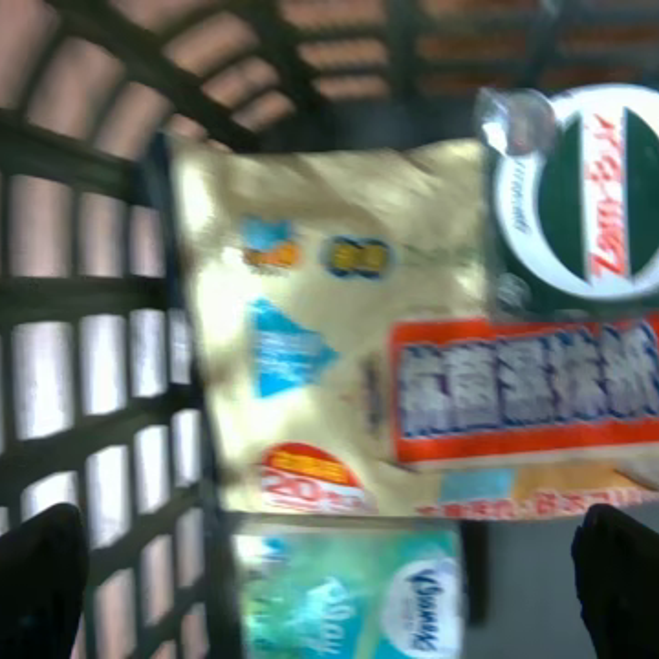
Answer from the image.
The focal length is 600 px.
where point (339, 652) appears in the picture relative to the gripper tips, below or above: below
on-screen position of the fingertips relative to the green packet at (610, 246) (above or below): below
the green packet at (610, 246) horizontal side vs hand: right
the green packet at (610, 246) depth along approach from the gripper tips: 8 centimetres
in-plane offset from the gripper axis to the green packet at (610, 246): 8 centimetres right; 2 centimetres up
